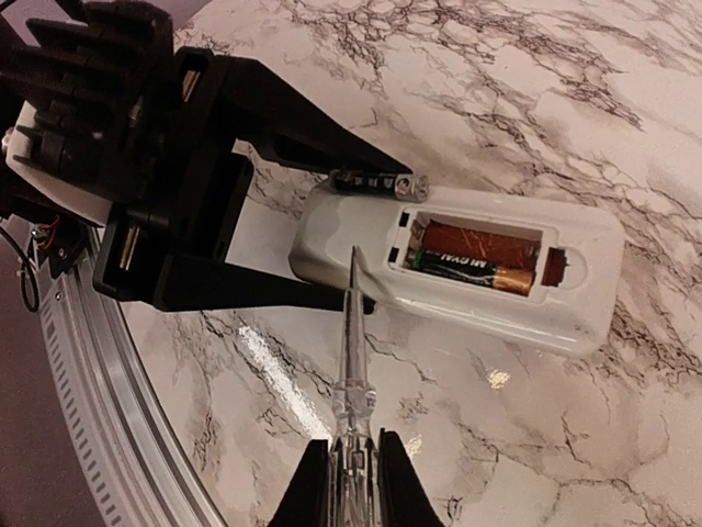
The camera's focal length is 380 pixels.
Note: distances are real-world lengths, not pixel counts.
1. How far is it from point 590,311 over to point 640,71? No need to be exact.
25cm
2. How far is it from point 93,490 over to point 620,93? No need to be exact.
53cm
3. How far is it from point 640,238 over to point 351,255? No need to be exact.
17cm
4. Is the separation between point 640,71 and the camera under 10cm? Yes or no?
No
5. Depth-wise, which is further back, point 590,311 or point 640,238?
Point 640,238
